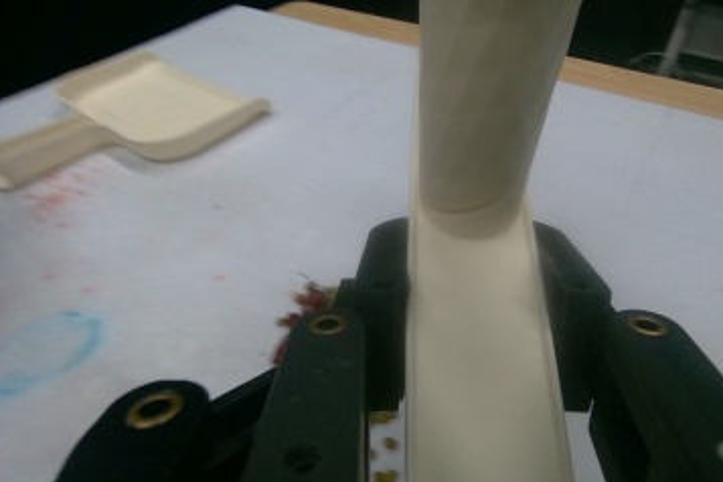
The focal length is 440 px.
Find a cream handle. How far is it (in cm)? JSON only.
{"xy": [35, 152], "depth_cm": 30.4}
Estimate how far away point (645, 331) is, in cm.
7.1
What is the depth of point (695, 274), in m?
0.237
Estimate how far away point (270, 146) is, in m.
0.330
